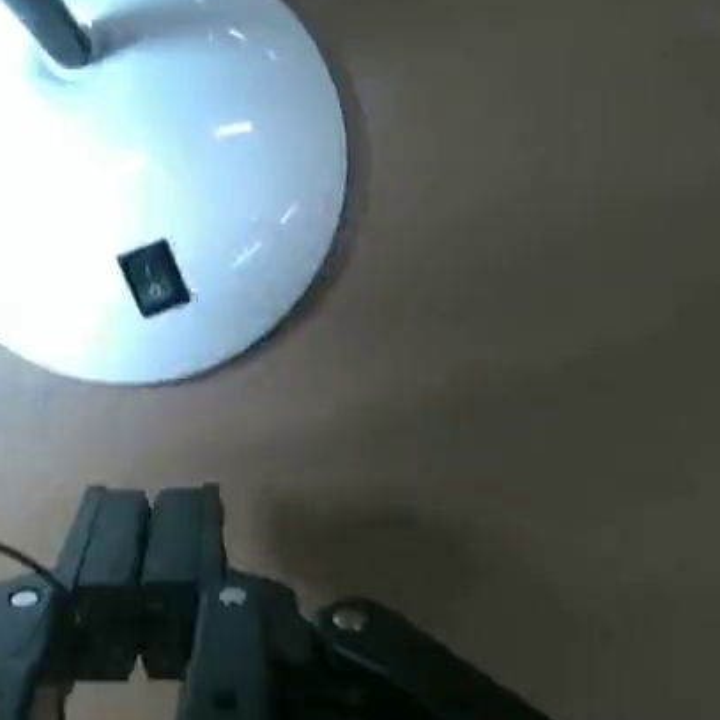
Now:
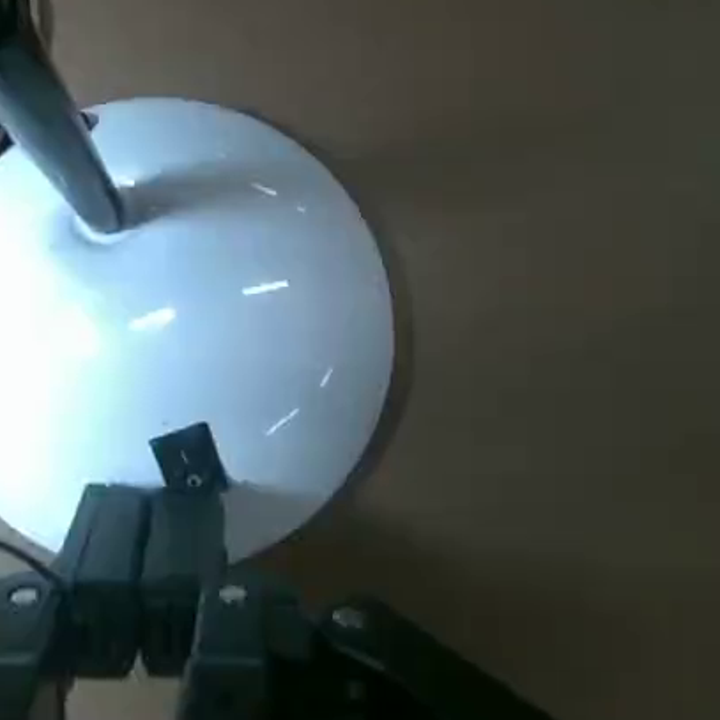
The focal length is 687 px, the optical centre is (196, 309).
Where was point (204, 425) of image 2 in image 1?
[164, 241]
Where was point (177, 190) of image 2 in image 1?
[139, 26]
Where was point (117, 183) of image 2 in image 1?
[79, 19]
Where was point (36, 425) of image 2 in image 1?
[19, 253]
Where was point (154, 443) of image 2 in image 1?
[121, 260]
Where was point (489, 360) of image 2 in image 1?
[438, 188]
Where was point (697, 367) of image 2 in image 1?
[636, 192]
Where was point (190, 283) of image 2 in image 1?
[152, 115]
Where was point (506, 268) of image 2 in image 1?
[459, 99]
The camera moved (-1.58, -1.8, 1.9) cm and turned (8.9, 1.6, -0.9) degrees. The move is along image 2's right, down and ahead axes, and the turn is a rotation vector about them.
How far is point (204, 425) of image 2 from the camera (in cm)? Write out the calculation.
Match in image 1: (164, 241)
Lens distortion: small
Corrected for the turn = (164, 241) rotated by (-8.9, -1.6, 0.9) degrees = (145, 347)
Shift in y = 347 − 425 = -78 px
Pixels from centre = 347 − 309 = 38 px
Depth = (focal length × move down − pixels from centre × move ahead) ÷ shift = (687 × (-1.8) − 38 × 1.9) ÷ (-78) = (-1236.6 − 72.2) ÷ (-78) = -1308.8 ÷ (-78) = 16.8 cm
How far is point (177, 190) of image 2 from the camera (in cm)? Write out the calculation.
Match in image 1: (139, 26)
Lens distortion: small
Corrected for the turn = (139, 26) rotated by (-8.9, -1.6, 0.9) degrees = (126, 143)
Shift in x = 126 − 177 = -51 px
Pixels from centre = 126 − 196 = -70 px
Depth = (focal length × move right − pixels from centre × move ahead) ÷ shift = (687 × (-1.58) − (-70) × 1.9) ÷ (-51) = (-1085.46 − (-133)) ÷ (-51) = -952.46 ÷ (-51) = 18.7 cm
